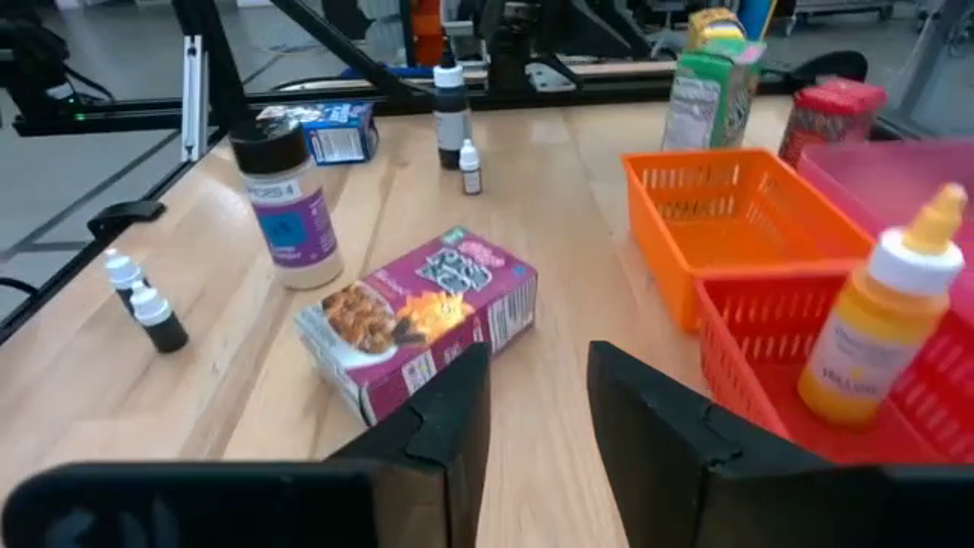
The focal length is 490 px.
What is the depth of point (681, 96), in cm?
36.7
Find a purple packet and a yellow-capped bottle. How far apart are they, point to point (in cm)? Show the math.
Purple packet: pixel (419, 318), depth ≈ 25.5 cm
Yellow-capped bottle: pixel (874, 329), depth ≈ 20.3 cm
Difference in the image plane ≈ 19.7 cm
Depth difference = 25.5 − 20.3 = 5.2 cm
Distance = √(difference in the image plane² + depth difference²) = √(19.7² + 5.2²) = 20.4 cm
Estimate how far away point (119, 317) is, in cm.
33.7
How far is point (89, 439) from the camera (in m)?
0.256
